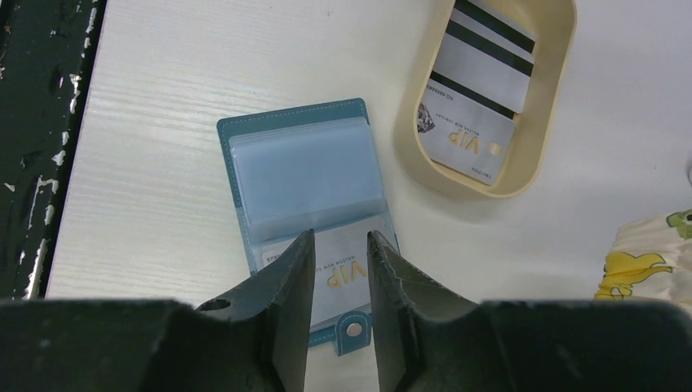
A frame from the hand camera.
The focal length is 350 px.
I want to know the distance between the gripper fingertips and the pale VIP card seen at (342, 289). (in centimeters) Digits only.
9.4
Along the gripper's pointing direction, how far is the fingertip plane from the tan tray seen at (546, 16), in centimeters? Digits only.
21.5
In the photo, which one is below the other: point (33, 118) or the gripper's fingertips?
the gripper's fingertips
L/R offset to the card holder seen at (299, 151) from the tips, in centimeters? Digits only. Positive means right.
-2.8
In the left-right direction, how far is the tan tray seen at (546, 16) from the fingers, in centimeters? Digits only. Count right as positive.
16.7
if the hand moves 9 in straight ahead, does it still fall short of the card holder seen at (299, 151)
no
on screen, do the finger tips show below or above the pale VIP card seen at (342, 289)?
above
